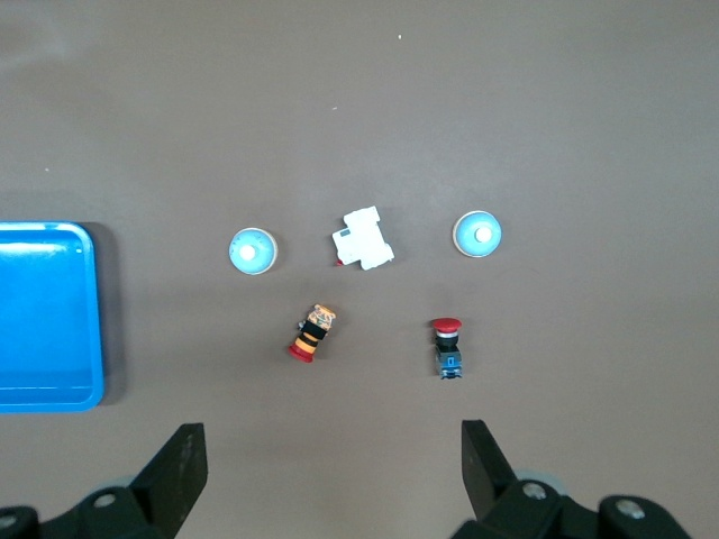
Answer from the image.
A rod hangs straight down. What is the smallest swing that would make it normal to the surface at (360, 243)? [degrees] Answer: 1
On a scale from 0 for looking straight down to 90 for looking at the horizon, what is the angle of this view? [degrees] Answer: 6
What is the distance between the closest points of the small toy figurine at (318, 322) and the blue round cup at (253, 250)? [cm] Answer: 8
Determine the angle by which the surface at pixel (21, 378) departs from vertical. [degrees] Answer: 88
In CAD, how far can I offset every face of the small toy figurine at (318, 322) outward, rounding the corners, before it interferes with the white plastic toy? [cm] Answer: 7
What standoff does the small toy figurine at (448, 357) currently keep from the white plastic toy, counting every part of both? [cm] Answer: 11
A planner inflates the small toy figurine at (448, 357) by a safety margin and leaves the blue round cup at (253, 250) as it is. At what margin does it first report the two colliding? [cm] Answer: 23
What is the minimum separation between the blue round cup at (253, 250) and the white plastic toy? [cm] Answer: 8
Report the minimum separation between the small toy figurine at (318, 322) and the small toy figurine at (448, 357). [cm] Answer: 13
